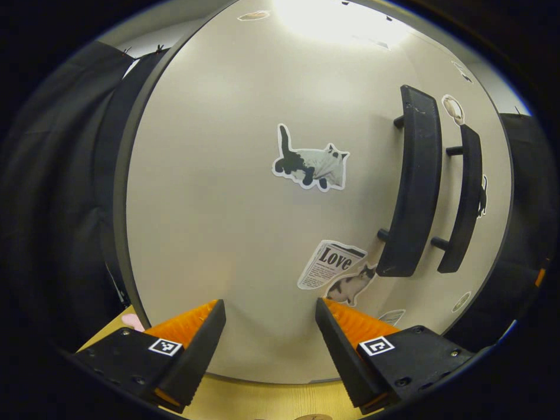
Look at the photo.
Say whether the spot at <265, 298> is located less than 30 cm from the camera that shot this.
Yes.
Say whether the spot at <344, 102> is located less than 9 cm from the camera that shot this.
No.
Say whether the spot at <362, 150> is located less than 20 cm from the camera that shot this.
Yes.
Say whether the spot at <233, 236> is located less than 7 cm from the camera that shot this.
No.
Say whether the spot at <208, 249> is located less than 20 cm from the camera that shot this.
Yes.
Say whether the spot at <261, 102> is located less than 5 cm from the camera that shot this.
No.
